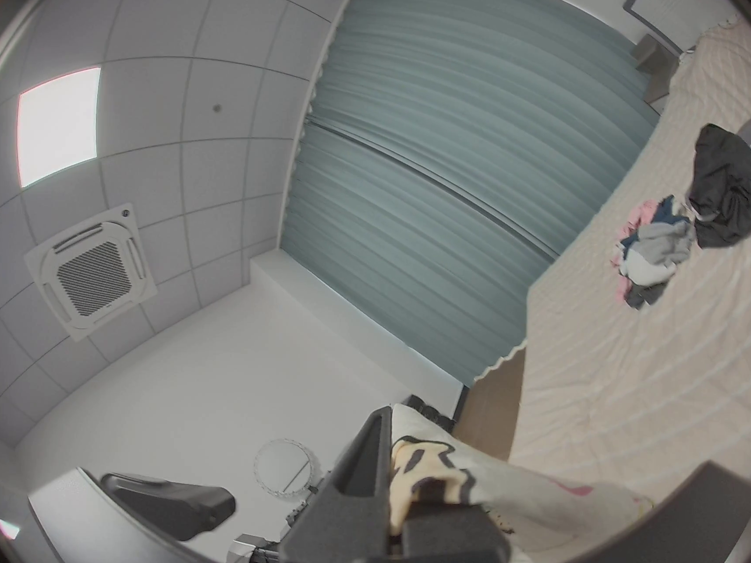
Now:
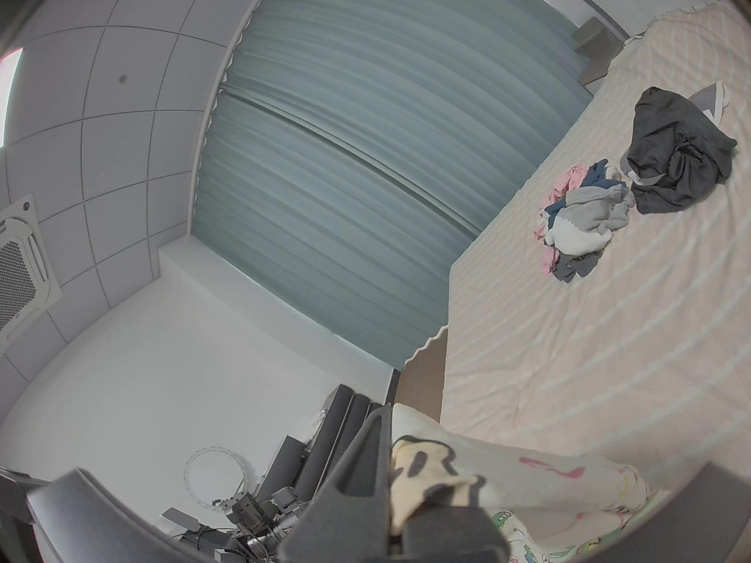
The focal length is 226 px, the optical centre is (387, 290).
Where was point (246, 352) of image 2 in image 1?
[325, 357]
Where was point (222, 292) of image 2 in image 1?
[308, 301]
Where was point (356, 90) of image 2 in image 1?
[437, 121]
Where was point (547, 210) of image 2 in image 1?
[622, 242]
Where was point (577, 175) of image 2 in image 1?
[648, 210]
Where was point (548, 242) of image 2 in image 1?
[623, 273]
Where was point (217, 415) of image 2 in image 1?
[293, 411]
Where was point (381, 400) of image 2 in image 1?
[449, 413]
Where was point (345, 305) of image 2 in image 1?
[423, 320]
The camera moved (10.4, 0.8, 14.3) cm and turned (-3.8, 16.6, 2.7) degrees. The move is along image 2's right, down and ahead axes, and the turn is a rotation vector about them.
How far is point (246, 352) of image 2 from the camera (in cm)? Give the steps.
Same point in image 1: (325, 357)
Lens distortion: too large to triangulate
Estimated depth: about 198.6 cm
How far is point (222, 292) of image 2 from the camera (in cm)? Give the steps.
Same point in image 1: (308, 301)
Lens distortion: too large to triangulate
Estimated depth: about 195.2 cm
